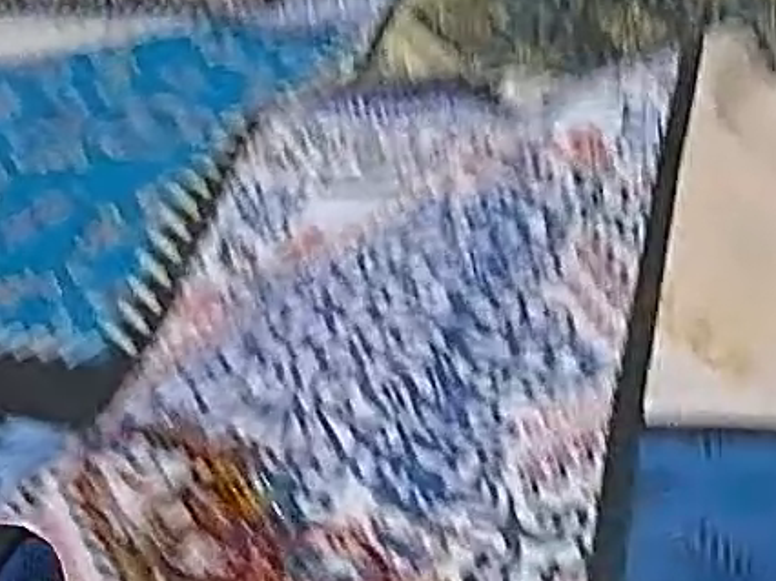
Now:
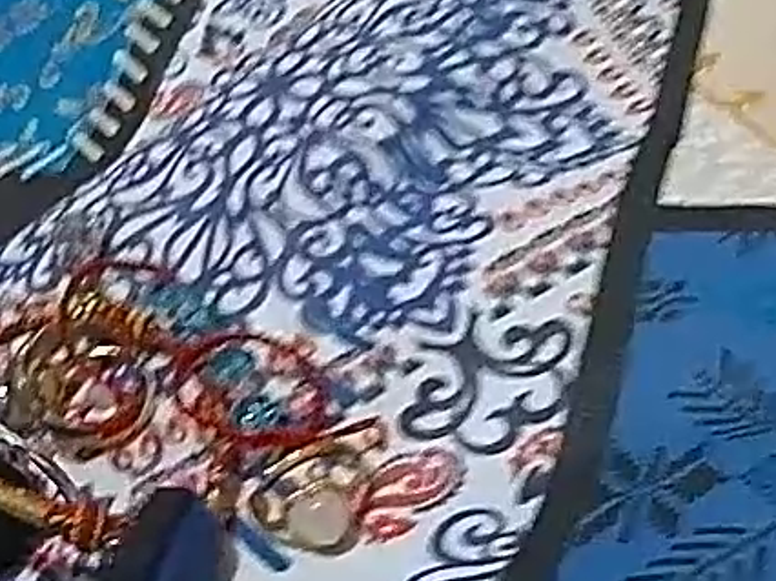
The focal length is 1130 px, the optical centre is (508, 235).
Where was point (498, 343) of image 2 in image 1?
[532, 520]
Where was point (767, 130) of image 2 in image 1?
[716, 358]
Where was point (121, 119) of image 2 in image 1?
[150, 317]
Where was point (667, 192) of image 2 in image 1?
[646, 410]
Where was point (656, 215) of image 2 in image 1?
[640, 428]
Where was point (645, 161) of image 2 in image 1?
[627, 385]
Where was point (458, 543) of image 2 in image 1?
out of view
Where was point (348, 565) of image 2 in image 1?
out of view
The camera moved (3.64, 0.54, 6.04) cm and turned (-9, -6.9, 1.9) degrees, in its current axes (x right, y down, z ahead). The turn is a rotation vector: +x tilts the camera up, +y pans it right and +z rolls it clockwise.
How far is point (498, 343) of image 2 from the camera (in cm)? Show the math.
Match in image 1: (532, 520)
Lens distortion: small
Without the rotation = (532, 520) rotated by (9, 6.9, -1.9) degrees = (673, 336)
Disparity in x = 673 - 498 = 175 px
Pixels from centre = 673 - 508 = 165 px
Depth = (focal length * move right - pixels from centre * move ahead) / disparity = (1130 * 3.64 - 165 * 6.04) / 175 = (4113.2 - 996.6) / 175 = 3116.6 / 175 = 17.8 cm
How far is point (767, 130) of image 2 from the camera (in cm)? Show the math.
Match in image 1: (716, 358)
Lens distortion: small
Without the rotation = (716, 358) rotated by (9, 6.9, -1.9) degrees = (861, 171)
Disparity in x = 861 - 767 = 94 px
Pixels from centre = 861 - 508 = 353 px
Depth = (focal length * move right - pixels from centre * move ahead) / disparity = (1130 * 3.64 - 353 * 6.04) / 94 = (4113.2 - 2132.12) / 94 = 1981.08 / 94 = 21.1 cm
